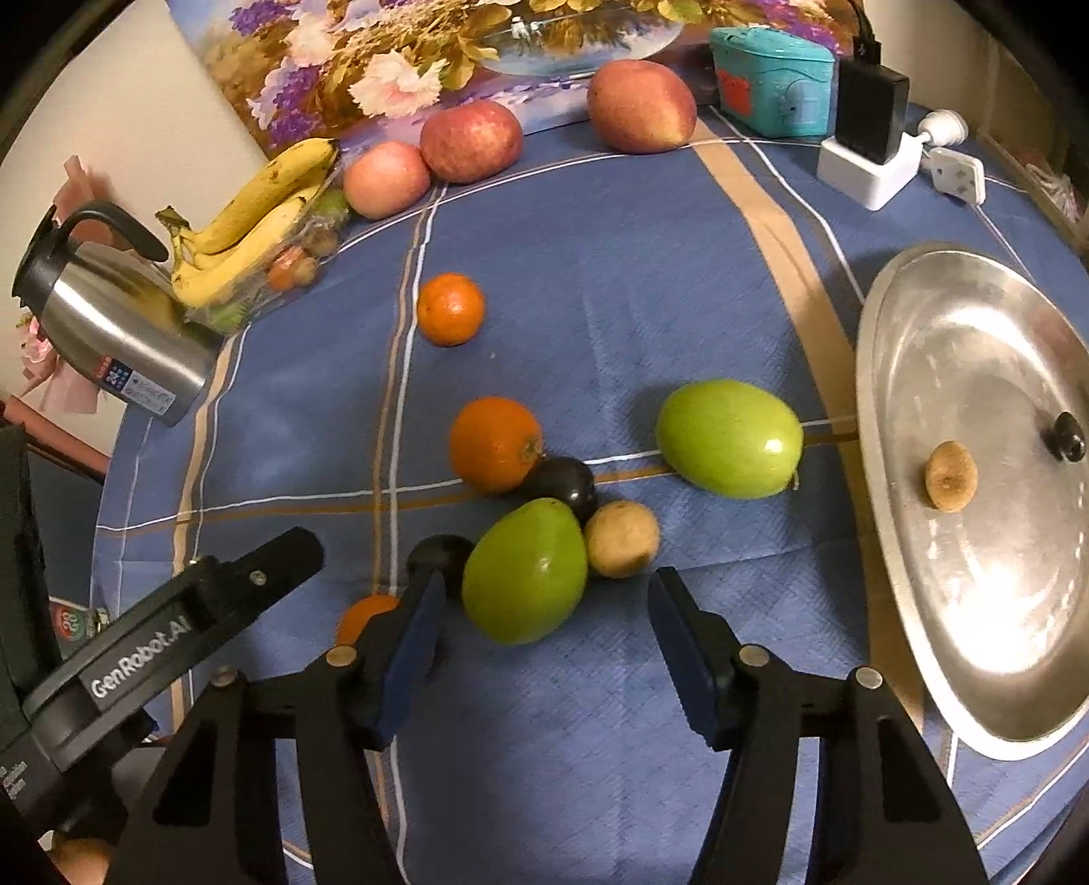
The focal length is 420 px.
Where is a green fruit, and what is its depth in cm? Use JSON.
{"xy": [523, 582], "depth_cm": 11.7}
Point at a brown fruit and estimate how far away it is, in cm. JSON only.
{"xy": [663, 121], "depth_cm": 18.9}
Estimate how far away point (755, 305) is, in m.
0.159
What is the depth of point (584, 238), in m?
0.202
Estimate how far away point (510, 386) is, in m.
0.184
